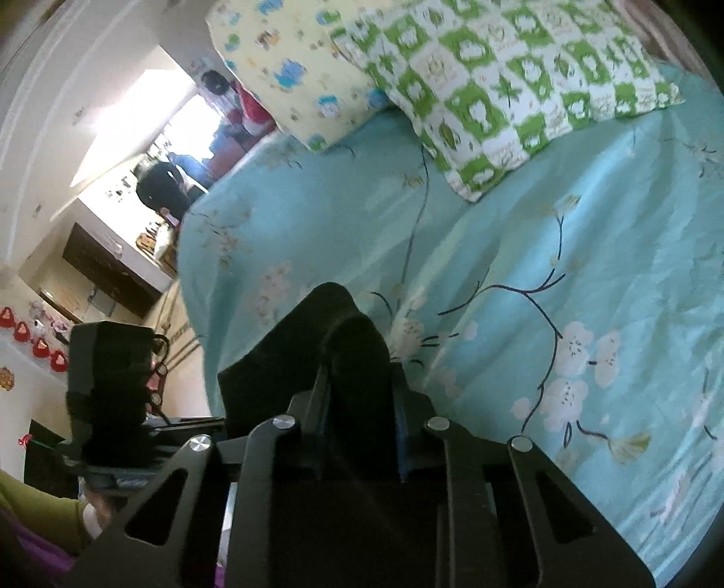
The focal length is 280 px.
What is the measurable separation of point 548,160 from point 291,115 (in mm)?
262

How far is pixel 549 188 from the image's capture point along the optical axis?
0.154 meters

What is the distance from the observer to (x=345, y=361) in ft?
0.351

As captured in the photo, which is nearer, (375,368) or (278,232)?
(375,368)

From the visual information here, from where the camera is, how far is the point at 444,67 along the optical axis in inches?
6.38

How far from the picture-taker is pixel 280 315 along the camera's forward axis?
24.2 cm

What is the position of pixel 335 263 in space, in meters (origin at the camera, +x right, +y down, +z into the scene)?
(-0.021, -0.030, 0.235)

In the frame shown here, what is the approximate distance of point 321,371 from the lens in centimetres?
10.5

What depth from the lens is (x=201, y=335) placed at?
0.321 metres

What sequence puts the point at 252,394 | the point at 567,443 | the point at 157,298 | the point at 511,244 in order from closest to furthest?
the point at 567,443 → the point at 252,394 → the point at 511,244 → the point at 157,298

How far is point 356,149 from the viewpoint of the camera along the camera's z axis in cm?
31.5

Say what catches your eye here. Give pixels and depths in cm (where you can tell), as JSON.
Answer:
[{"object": "green-and-white checked pillow", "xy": [512, 91], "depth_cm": 15.1}, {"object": "yellow cartoon pillow", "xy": [290, 59]}, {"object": "pants", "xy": [317, 358], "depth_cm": 11.8}]

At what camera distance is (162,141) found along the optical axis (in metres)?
3.253

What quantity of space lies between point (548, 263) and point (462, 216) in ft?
0.252

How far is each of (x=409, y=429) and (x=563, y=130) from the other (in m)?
0.271

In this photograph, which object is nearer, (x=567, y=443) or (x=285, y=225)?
(x=567, y=443)

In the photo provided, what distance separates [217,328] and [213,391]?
72mm

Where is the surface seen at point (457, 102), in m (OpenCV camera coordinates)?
(0.079, -0.157, 0.173)
